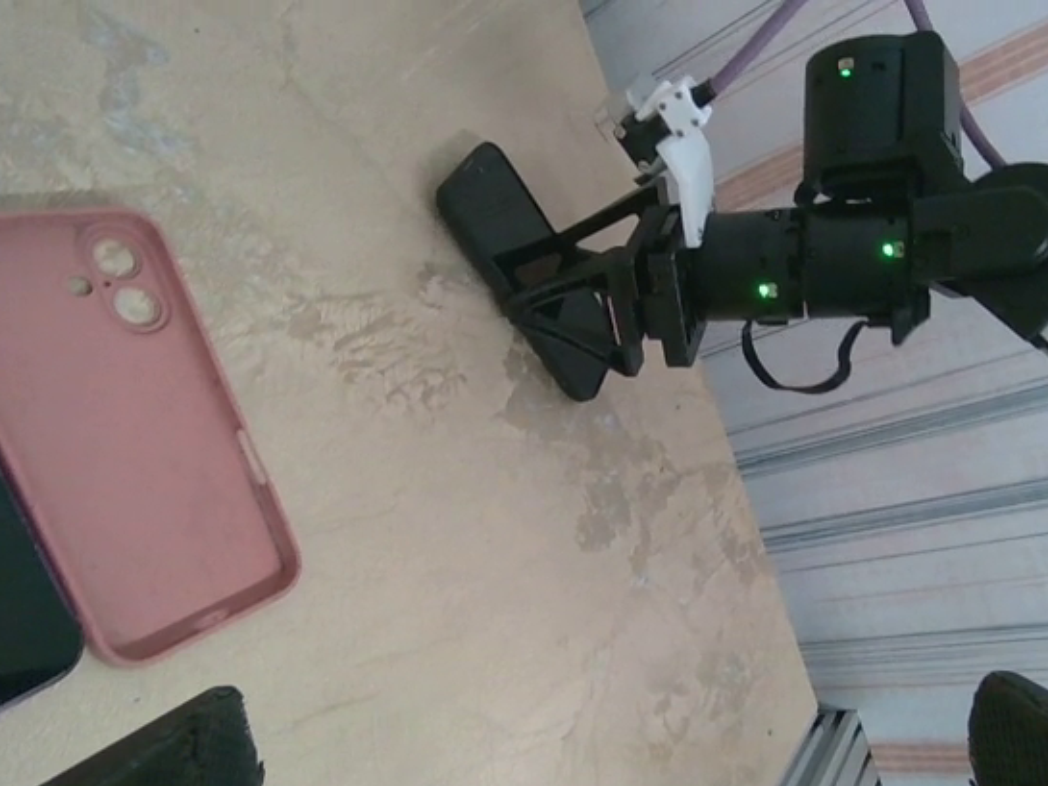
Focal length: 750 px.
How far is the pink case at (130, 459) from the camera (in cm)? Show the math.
Physical size ≈ 15.1 cm
Edges: (24, 214), (204, 630)
Apparent size = √((204 − 24)² + (630 − 214)²) = 453 px
Distance = focal length × physical size ÷ apparent size = 750 × 15.1 ÷ 453 = 25.0 cm
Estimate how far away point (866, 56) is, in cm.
34.7
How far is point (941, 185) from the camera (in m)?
0.334
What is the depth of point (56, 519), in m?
0.235
